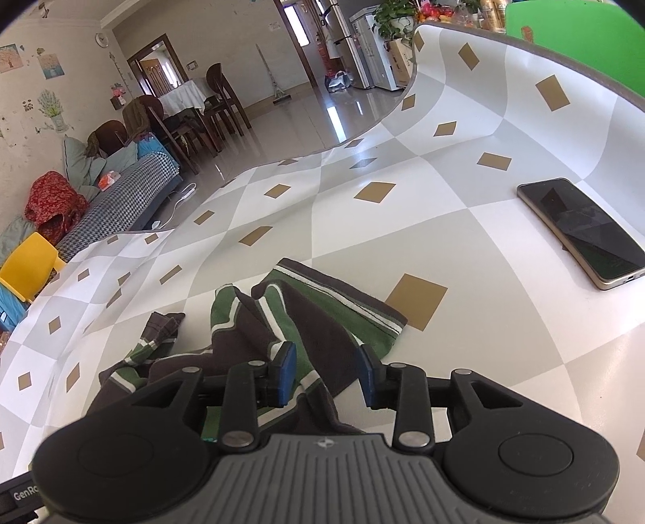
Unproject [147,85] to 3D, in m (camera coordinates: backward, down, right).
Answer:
(-3.090, -2.816, -2.550)

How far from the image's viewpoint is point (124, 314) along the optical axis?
0.41 metres

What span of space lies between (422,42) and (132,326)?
770 mm

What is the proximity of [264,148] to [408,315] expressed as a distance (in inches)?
85.96

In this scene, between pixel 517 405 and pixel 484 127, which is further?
pixel 484 127

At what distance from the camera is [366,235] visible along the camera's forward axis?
31.8 cm

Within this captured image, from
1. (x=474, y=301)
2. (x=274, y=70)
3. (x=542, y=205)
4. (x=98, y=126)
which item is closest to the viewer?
(x=474, y=301)

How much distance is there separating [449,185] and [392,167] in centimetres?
11.8

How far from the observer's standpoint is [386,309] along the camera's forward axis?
0.23 meters

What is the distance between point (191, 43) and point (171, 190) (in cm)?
338.1

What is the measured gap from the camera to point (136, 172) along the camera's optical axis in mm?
1550

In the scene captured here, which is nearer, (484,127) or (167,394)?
(167,394)

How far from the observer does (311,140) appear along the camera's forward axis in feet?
6.08

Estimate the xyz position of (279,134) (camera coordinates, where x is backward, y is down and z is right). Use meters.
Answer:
(-2.271, -1.211, -0.373)

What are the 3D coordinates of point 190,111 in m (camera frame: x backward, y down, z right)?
(-2.138, -1.473, -1.175)

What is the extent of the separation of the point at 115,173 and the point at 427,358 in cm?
204.8

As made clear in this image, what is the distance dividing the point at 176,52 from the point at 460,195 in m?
5.09

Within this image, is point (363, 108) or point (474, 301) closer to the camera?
point (474, 301)

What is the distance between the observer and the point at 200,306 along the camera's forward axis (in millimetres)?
339

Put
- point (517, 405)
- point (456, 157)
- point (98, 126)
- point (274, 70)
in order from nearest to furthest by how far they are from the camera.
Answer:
1. point (517, 405)
2. point (456, 157)
3. point (98, 126)
4. point (274, 70)

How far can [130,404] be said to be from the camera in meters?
0.06

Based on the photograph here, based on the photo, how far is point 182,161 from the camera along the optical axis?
2070 millimetres

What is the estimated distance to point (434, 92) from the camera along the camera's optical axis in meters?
0.53
